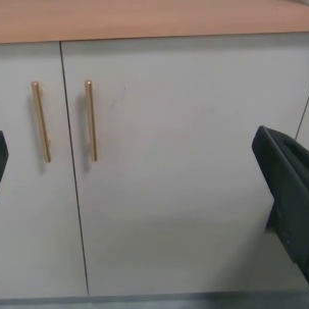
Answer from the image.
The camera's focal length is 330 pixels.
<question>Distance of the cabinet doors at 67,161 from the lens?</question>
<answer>58.1 cm</answer>
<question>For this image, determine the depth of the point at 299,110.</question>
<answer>59.3 cm</answer>
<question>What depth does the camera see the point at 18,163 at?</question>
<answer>56.7 cm</answer>
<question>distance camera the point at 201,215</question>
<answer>71.0 cm</answer>
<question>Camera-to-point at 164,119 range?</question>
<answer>56.1 cm</answer>
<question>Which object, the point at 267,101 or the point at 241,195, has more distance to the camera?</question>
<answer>the point at 241,195</answer>
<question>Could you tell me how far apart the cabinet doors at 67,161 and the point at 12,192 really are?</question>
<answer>13.0 cm</answer>
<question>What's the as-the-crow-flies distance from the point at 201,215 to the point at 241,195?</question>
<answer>8.9 cm</answer>
